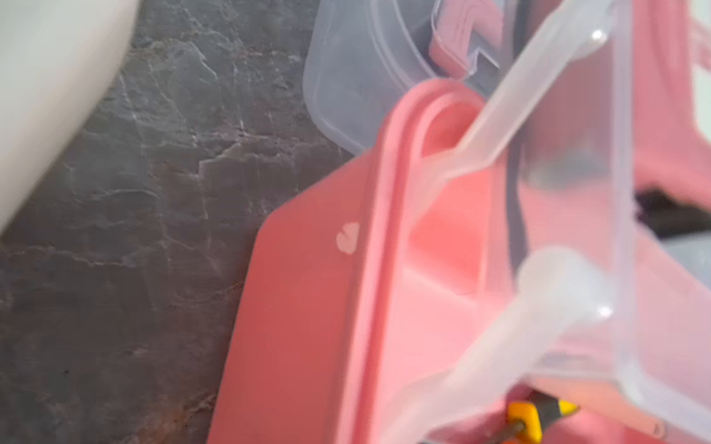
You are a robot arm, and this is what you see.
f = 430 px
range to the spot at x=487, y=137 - 95 mm
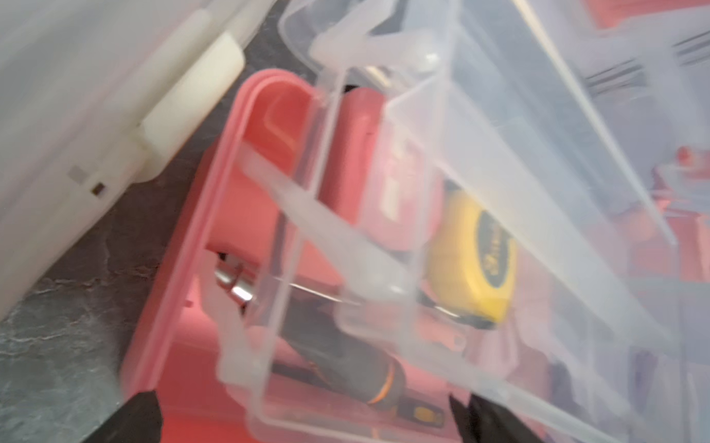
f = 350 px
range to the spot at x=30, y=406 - 124 mm
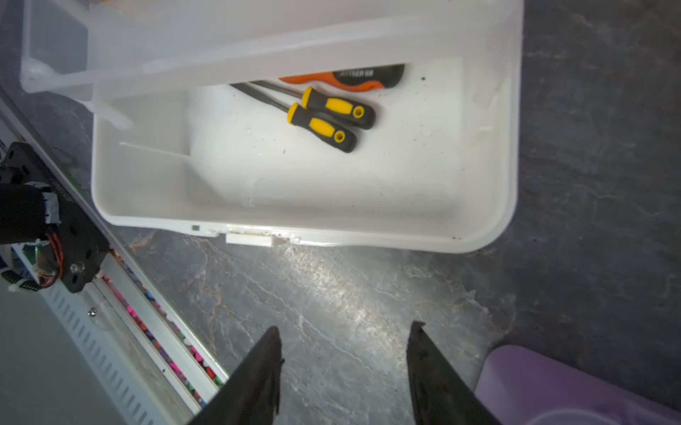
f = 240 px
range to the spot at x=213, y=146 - 224 mm
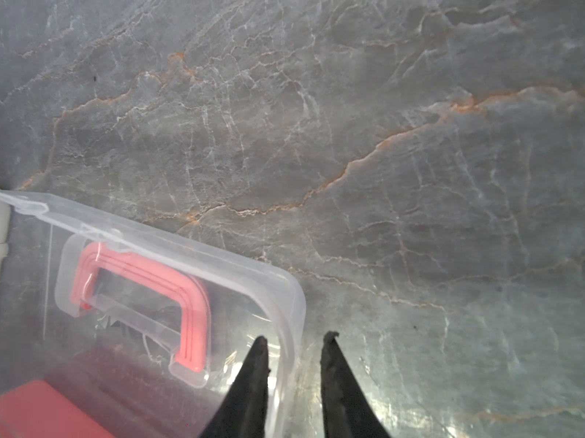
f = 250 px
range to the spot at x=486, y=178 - 106 mm
